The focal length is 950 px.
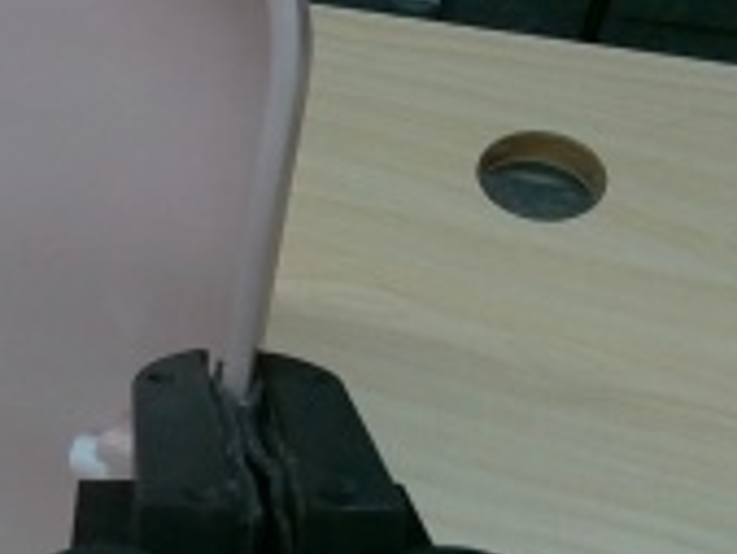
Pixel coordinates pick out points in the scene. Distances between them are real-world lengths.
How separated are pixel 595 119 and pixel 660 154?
3.0 cm

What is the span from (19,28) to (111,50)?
19mm

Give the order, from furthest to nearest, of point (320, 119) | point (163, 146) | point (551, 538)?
1. point (320, 119)
2. point (551, 538)
3. point (163, 146)

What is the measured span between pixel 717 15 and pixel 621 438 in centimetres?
131.0

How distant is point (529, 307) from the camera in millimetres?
369

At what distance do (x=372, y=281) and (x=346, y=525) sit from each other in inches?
11.63

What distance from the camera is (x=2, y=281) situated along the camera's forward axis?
0.16m

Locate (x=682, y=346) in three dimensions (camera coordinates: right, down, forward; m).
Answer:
(0.106, 0.026, 0.363)

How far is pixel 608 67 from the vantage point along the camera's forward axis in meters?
0.45

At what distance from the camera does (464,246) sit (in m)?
0.39

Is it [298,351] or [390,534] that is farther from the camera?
[298,351]

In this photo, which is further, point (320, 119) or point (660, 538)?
point (320, 119)

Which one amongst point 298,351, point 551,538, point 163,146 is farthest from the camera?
point 298,351

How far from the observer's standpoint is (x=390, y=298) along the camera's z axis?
368 millimetres

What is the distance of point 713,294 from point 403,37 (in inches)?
7.05

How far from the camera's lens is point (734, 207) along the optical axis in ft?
1.33

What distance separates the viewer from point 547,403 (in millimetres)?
344

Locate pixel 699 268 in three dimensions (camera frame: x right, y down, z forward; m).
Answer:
(0.117, -0.002, 0.386)

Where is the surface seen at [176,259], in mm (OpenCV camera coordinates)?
(-30, -3, 148)

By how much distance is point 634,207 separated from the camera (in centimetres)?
40.4

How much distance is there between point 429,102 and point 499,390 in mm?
146

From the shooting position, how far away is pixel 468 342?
358 millimetres

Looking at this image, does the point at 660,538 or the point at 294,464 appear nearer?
the point at 294,464
